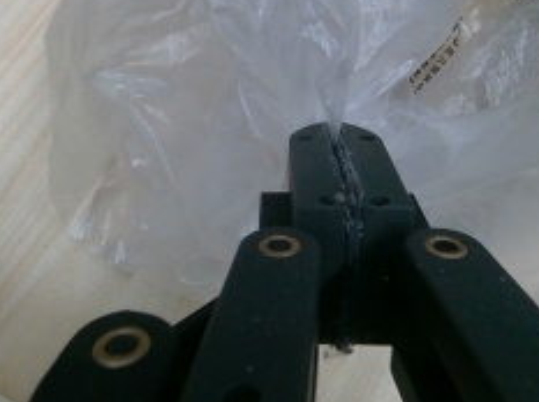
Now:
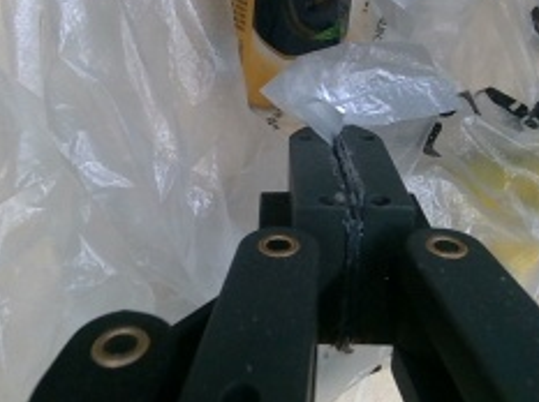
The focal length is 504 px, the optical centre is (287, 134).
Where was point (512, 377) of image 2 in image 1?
on the gripper
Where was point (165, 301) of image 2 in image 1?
hidden
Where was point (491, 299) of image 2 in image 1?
on the gripper
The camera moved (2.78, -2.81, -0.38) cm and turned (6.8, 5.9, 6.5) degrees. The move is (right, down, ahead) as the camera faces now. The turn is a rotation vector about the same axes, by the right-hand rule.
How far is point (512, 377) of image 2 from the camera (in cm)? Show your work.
Same point in image 1: it moves with the camera, so can't triangulate
Depth ~ 4.8 cm
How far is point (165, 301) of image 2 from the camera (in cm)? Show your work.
Same point in image 1: hidden, so can't triangulate
Depth ~ 16.6 cm
